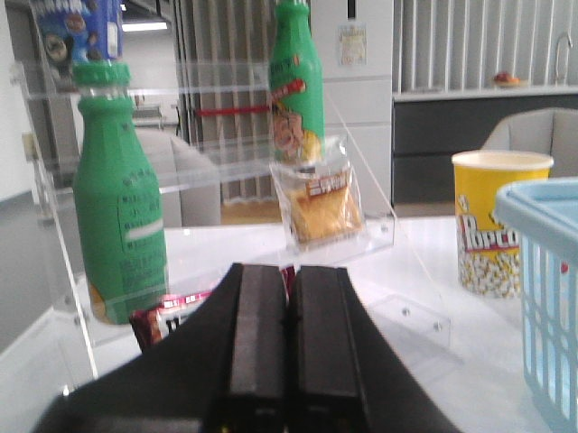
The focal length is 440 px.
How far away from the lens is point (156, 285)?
368 mm

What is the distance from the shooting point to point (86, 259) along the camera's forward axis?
0.355 m

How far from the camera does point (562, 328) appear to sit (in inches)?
12.93

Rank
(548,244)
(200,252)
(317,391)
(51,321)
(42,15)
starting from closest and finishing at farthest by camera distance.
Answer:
(317,391)
(548,244)
(42,15)
(51,321)
(200,252)

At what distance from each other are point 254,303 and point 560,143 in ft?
5.938

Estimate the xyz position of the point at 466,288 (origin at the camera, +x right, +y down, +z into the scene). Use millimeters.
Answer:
(244, 127, 614)

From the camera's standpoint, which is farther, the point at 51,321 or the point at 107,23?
the point at 51,321

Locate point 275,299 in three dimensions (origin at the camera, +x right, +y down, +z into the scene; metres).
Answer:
(-0.003, 0.023, 0.100)

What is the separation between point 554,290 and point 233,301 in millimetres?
319

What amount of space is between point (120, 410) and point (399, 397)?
42mm

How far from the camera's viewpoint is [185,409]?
6.2cm

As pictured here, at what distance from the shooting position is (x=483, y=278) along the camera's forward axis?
1.933 feet

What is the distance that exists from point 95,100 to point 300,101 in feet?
0.784

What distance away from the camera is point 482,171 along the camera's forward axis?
1.809 feet

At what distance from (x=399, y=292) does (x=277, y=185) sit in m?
0.255

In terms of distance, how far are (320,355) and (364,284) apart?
59.0 centimetres

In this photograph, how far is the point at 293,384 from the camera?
0.074 m

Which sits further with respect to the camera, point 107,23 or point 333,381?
point 107,23

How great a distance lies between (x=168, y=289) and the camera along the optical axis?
0.366 metres

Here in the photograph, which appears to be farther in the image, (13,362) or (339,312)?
(13,362)

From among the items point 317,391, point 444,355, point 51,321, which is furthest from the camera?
point 51,321

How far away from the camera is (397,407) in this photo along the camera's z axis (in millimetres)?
68

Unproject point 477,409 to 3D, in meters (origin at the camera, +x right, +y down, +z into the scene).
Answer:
(0.164, 0.186, 0.391)
